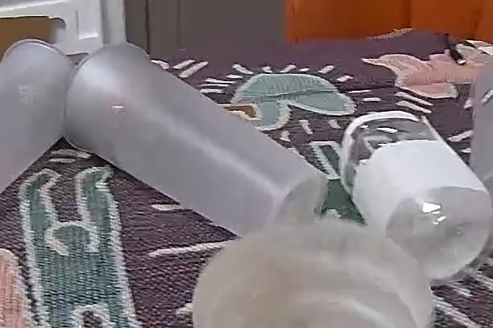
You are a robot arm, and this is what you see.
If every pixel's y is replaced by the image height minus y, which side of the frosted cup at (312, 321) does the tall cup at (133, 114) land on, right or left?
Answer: left
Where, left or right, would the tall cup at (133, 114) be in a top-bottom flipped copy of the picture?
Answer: left
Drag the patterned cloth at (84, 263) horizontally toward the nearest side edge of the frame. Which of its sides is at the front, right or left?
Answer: left
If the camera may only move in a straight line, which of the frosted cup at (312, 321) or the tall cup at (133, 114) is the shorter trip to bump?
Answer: the frosted cup
